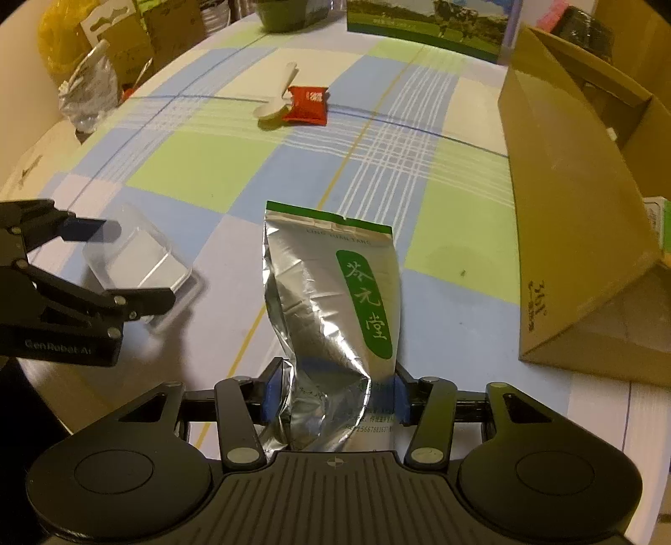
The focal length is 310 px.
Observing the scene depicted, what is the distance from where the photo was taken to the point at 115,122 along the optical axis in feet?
1.11

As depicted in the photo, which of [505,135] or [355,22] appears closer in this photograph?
[505,135]

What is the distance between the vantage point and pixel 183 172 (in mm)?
270

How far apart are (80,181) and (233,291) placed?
296mm

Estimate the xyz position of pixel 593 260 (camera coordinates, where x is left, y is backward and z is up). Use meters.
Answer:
(-0.125, -0.113, 0.014)

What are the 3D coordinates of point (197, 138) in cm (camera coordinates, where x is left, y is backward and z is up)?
(15.1, -29.4, 16.6)

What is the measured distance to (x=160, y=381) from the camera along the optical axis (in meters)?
0.18

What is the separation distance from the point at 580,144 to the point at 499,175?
138 millimetres

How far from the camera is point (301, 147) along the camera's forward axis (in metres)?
0.28

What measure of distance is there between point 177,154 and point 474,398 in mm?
340

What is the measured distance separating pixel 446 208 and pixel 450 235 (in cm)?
2.8

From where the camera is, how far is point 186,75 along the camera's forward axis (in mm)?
380

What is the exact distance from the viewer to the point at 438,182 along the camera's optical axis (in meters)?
0.25

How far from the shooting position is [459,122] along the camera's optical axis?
29.7 cm

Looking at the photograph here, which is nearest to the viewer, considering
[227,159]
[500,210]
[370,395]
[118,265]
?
[370,395]

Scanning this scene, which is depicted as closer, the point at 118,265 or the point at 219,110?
the point at 118,265

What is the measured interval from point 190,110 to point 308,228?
1.065ft

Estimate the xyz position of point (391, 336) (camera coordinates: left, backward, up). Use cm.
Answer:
(-2.2, -12.3, -1.9)

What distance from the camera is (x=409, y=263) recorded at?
217mm

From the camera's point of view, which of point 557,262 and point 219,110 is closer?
point 557,262

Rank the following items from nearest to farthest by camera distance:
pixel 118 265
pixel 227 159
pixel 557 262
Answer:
pixel 557 262 < pixel 118 265 < pixel 227 159

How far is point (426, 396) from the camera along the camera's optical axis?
0.316 feet

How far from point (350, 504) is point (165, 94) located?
52.6cm
